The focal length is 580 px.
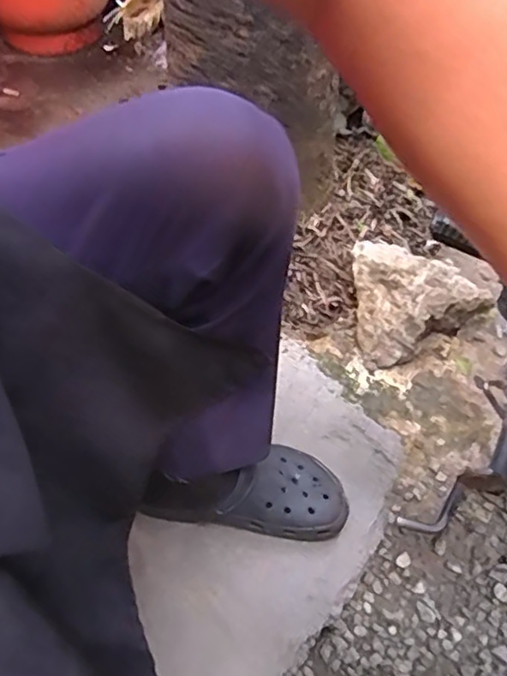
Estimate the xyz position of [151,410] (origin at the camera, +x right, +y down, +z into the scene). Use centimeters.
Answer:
(-9.7, 7.0, 53.0)

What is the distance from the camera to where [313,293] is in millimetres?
946

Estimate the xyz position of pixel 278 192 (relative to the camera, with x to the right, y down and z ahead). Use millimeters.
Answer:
(15, -98, 411)

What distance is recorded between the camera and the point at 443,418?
879 mm

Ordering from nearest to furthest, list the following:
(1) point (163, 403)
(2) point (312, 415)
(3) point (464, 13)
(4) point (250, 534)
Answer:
(3) point (464, 13) < (1) point (163, 403) < (4) point (250, 534) < (2) point (312, 415)

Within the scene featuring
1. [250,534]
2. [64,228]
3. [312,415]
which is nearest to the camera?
[64,228]

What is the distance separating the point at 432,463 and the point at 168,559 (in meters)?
0.40

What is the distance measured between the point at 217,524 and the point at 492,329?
582 millimetres

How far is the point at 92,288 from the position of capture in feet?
1.32

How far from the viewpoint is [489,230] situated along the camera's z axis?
0.20 m

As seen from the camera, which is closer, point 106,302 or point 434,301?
point 106,302

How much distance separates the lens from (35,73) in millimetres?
1343

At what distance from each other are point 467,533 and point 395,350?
0.900 feet

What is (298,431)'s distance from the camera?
0.81 meters

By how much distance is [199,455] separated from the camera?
0.61 meters

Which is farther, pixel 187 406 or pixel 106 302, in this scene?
pixel 187 406

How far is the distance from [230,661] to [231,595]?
0.236 ft

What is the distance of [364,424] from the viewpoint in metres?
0.84

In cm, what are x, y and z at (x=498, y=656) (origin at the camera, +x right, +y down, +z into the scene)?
(28.4, 37.6, 67.7)

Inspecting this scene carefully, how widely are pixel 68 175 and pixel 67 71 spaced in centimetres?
112.1

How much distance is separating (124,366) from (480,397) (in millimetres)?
629

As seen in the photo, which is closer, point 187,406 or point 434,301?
point 187,406

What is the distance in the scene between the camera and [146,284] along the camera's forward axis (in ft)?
1.34
